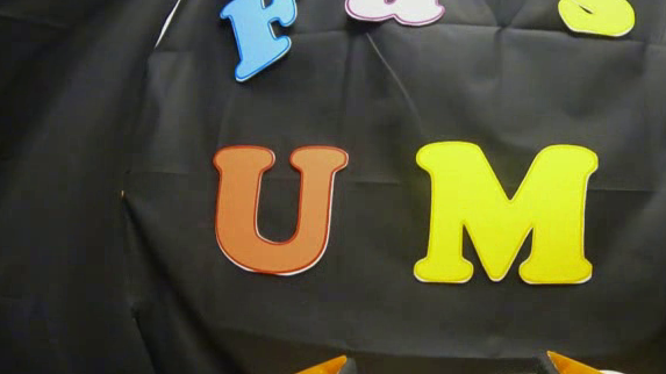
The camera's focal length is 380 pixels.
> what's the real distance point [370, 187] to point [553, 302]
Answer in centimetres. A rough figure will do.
42 centimetres
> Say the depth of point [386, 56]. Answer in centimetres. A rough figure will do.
69 centimetres
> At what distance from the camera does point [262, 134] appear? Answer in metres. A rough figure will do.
0.74 metres
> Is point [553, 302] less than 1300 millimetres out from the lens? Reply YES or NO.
YES
